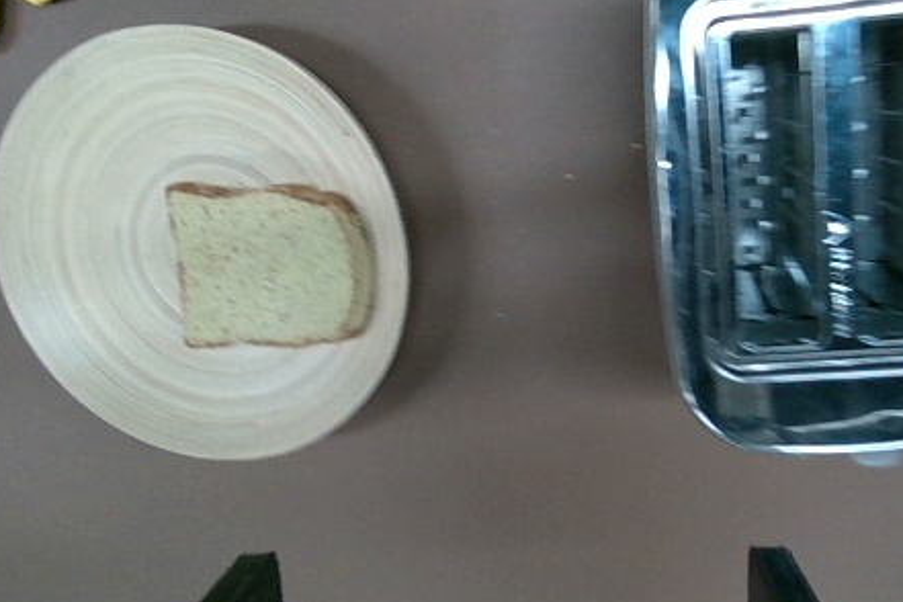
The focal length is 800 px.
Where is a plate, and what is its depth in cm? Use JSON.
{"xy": [146, 109], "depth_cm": 53.0}
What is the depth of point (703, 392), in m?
0.370
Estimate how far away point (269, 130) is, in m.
0.525
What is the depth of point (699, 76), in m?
0.333
